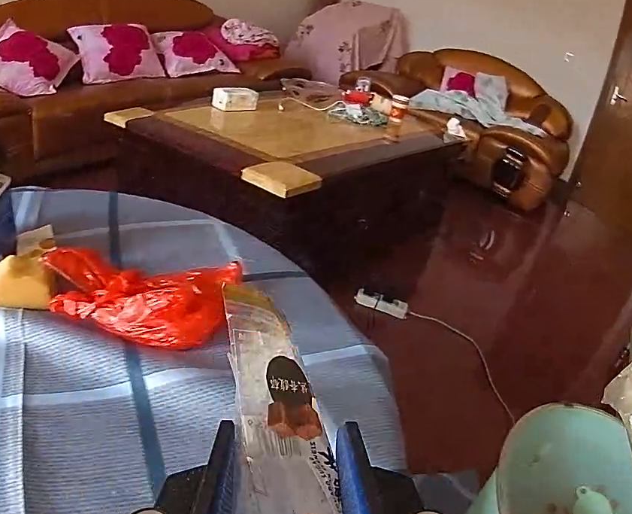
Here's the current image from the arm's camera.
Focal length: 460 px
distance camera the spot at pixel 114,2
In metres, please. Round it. roughly 2.3 metres
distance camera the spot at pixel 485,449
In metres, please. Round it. roughly 1.0 metres
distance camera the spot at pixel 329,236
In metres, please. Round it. roughly 1.3 metres
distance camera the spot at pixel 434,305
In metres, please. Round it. roughly 1.6 metres
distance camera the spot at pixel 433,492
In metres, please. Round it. roughly 0.5 metres
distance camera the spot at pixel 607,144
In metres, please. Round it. roughly 3.1 metres
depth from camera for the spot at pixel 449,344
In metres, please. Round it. roughly 1.4 metres
